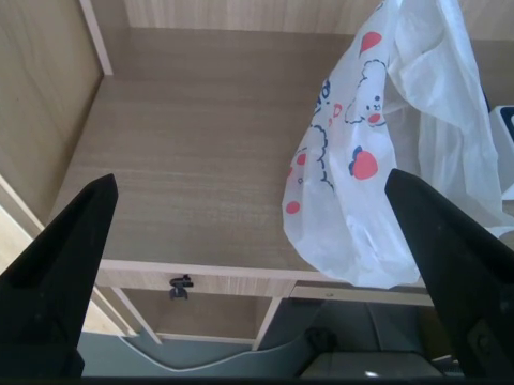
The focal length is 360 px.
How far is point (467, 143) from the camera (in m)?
0.441
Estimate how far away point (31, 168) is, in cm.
44.8
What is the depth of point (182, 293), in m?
0.479
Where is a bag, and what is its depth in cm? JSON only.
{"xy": [411, 111], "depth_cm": 51.3}
